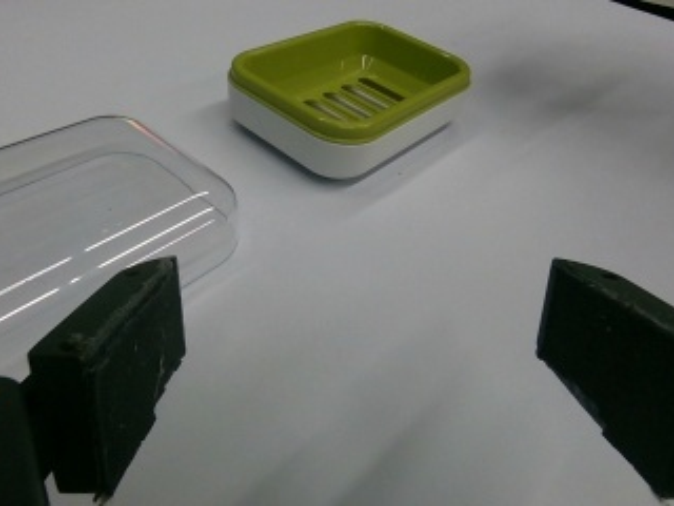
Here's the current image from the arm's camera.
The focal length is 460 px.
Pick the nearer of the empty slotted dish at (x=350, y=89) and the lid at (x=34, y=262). The lid, it seems.
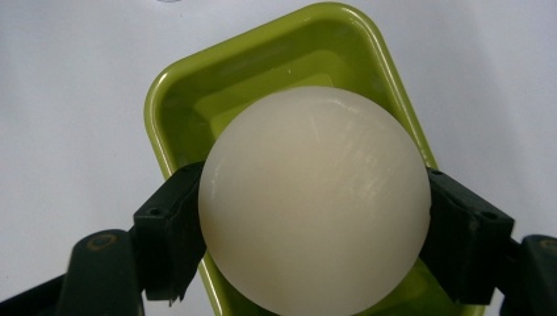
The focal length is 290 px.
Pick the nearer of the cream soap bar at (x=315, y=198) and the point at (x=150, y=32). The cream soap bar at (x=315, y=198), it seems.
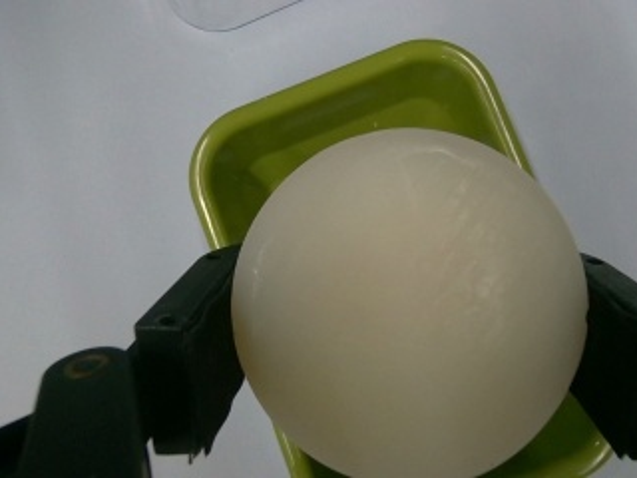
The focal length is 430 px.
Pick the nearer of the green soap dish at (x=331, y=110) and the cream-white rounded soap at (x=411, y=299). The cream-white rounded soap, it seems.
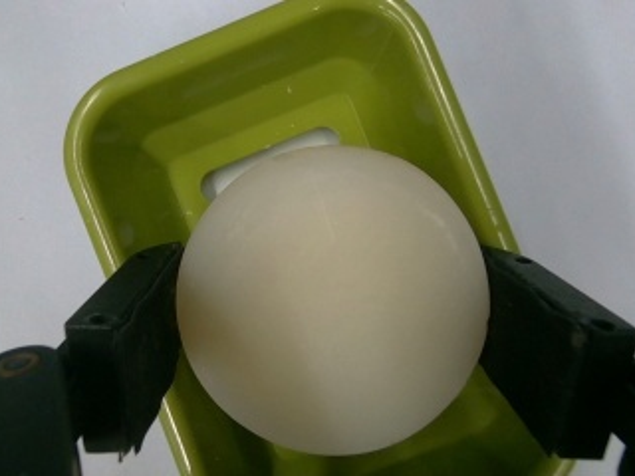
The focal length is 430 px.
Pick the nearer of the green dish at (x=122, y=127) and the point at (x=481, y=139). The green dish at (x=122, y=127), it seems.
